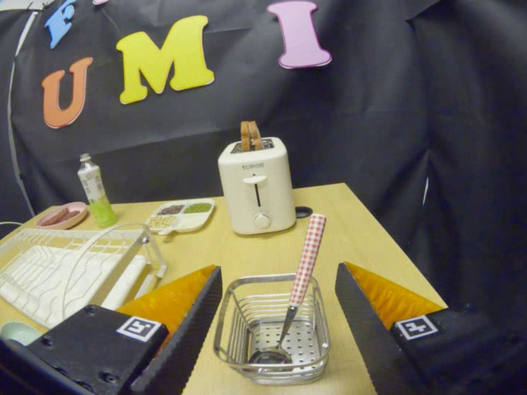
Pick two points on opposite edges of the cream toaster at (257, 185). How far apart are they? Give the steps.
True size ≈ 11.4 cm
Edge pixels: (223, 191), (290, 181)
Size in the image = √((290 - 223)² + (191 - 181)²) = 68 px
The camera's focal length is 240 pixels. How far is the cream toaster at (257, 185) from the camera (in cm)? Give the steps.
Depth = focal length × true size / size in the image = 240 × 11.4 / 68 = 40.2 cm
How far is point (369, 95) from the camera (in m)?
0.646
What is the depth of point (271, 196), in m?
0.391
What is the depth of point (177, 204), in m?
0.596
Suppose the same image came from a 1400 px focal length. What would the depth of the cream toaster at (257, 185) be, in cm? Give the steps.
Depth = focal length × true size / size in the image = 1400 × 11.4 / 68 = 234.7 cm
